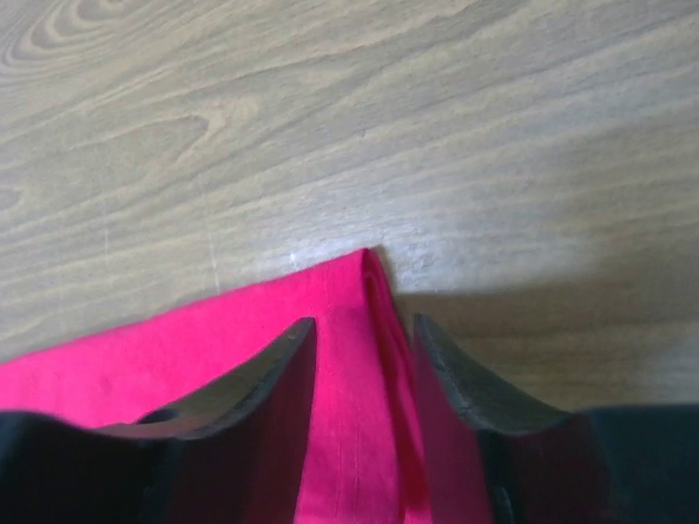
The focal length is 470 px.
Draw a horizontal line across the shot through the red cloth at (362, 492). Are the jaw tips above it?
Yes
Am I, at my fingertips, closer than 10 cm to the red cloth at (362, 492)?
Yes
